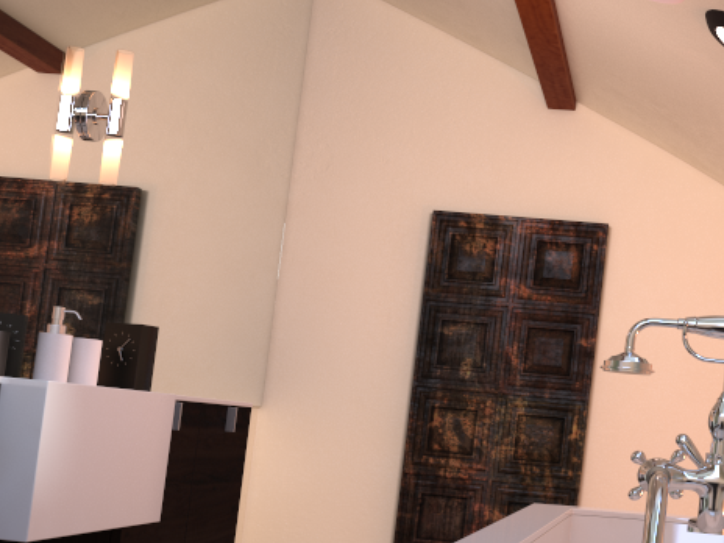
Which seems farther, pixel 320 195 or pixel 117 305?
pixel 320 195

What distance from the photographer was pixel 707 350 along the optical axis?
4864 mm

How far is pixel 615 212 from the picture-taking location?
16.4 feet

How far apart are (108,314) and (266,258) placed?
138 cm

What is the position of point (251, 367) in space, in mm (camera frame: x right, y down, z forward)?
(-387, 344, 5000)

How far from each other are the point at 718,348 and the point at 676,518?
4.91ft

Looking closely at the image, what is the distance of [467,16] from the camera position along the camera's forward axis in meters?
4.81

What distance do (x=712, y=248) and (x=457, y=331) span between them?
97 centimetres

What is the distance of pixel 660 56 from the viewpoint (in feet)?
12.8

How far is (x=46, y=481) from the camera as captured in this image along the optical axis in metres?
2.38

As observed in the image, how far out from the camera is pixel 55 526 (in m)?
2.43

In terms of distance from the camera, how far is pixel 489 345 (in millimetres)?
4976

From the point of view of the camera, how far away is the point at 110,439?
263 centimetres

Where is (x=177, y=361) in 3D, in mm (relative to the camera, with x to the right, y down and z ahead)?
(-550, 273, 4249)

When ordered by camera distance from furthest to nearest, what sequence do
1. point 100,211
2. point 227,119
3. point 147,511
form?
point 227,119 → point 100,211 → point 147,511

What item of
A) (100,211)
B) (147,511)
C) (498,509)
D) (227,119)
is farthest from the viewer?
(498,509)

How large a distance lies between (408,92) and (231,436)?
2.02 meters

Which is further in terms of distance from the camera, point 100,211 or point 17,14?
point 100,211

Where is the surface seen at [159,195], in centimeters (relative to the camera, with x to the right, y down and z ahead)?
(-56, -21, 400)

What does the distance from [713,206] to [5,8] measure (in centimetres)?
276

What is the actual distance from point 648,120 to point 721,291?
682 millimetres

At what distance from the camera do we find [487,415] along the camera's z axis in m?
4.93

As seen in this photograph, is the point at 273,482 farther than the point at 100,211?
Yes
